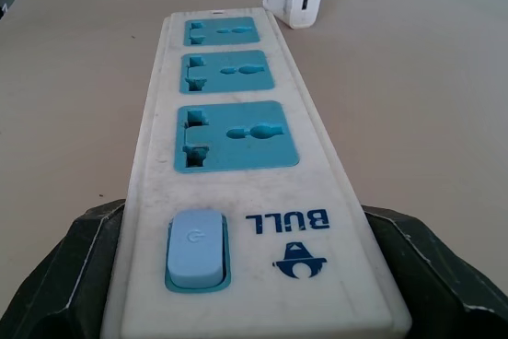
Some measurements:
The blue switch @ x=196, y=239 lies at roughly 7.2 cm from the camera.
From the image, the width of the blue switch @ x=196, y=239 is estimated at 1.1 cm.
